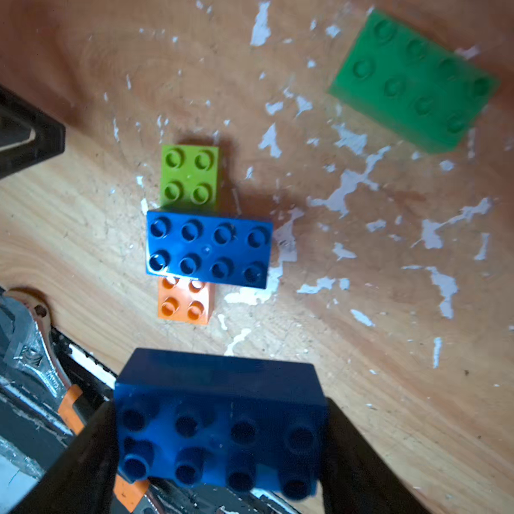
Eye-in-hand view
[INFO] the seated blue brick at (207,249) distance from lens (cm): 14.2
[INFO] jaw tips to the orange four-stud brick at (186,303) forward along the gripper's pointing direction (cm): 7.9
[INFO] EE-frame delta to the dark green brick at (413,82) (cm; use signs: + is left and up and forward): (-8.7, 9.4, 8.7)
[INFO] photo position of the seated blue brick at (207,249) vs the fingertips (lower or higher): higher
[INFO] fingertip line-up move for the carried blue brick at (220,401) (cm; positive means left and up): (0.1, 1.3)
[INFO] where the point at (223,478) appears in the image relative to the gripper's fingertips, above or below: below
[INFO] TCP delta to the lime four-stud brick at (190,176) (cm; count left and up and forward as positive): (1.8, 5.2, 9.6)
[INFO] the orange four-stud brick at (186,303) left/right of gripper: left
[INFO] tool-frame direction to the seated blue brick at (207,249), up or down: up
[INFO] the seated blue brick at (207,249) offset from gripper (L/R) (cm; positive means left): 0.7
